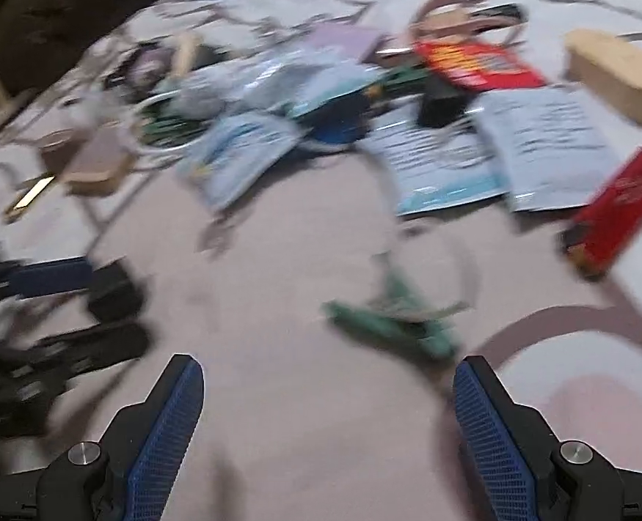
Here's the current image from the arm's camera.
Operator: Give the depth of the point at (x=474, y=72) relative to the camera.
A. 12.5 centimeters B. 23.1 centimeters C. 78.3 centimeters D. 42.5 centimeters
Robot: B.
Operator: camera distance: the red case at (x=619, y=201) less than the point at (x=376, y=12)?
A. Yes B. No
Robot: A.
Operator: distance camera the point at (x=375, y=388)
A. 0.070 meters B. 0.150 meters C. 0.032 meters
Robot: B.
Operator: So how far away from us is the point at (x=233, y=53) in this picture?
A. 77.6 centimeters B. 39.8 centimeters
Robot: B.
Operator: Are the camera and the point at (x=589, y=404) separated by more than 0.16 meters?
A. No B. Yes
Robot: A.
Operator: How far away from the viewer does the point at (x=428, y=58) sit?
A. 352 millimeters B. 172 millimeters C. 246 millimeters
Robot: C.
